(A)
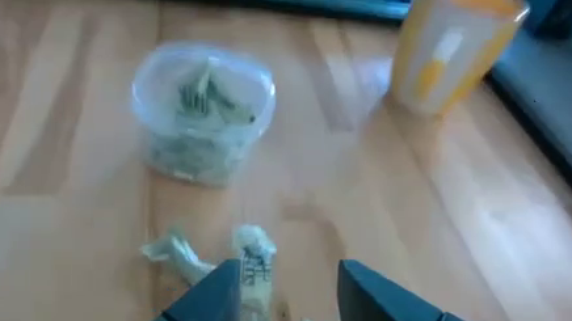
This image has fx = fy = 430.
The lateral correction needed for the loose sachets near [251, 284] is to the left.
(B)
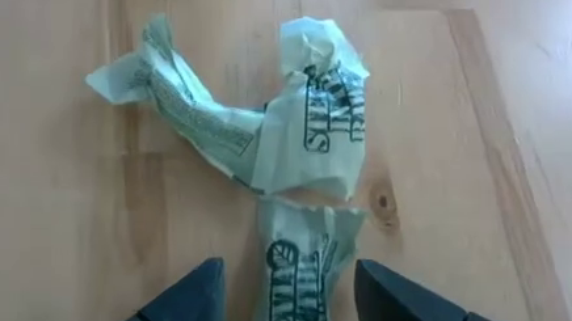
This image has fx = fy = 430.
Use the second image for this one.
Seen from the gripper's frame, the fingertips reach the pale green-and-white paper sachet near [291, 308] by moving 0.1 in to the left, 0.1 in down and 0.4 in back.
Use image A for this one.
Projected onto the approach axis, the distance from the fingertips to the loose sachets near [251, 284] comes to 4.2 in.
